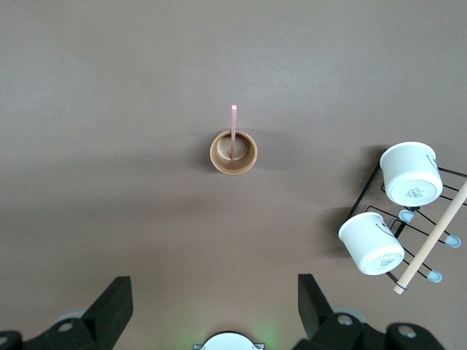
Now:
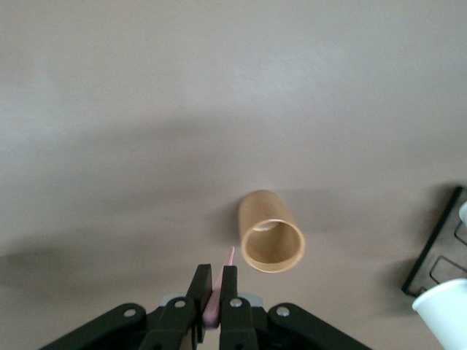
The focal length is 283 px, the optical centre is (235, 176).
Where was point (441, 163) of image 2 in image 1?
[375, 129]
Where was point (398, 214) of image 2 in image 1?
[339, 167]
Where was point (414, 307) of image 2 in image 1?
[338, 234]
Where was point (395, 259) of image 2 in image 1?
[334, 206]
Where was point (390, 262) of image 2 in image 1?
[329, 208]
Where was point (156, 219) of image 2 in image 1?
[147, 143]
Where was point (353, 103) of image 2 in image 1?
[310, 70]
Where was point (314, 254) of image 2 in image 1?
[269, 191]
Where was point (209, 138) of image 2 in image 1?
[197, 82]
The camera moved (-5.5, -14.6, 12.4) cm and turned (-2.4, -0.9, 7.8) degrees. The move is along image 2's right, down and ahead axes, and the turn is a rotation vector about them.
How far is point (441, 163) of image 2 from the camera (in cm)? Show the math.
Same point in image 1: (375, 129)
Lens distortion: small
With the camera's turn undone = (375, 129) rotated by (2.4, 0.9, -7.8) degrees = (373, 97)
Disparity in x = 373 − 441 = -68 px
Pixels from centre = 373 − 235 = 138 px
Depth = (focal length × move right − pixels from centre × move ahead) / disparity = (283 × (-5.5) − 138 × 12.4) / (-68) = (-1556.5 − 1711.2) / (-68) = -3267.7 / (-68) = 48.1 cm
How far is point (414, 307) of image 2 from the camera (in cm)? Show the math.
Same point in image 1: (338, 234)
Lens distortion: small
With the camera's turn undone = (338, 234) rotated by (2.4, 0.9, -7.8) degrees = (348, 207)
Disparity in y = 207 − 307 = -100 px
Pixels from centre = 207 − 176 = 31 px
Depth = (focal length × move down − pixels from centre × move ahead) / disparity = (283 × (-14.6) − 31 × 12.4) / (-100) = (-4131.8 − 384.4) / (-100) = -4516.2 / (-100) = 45.2 cm
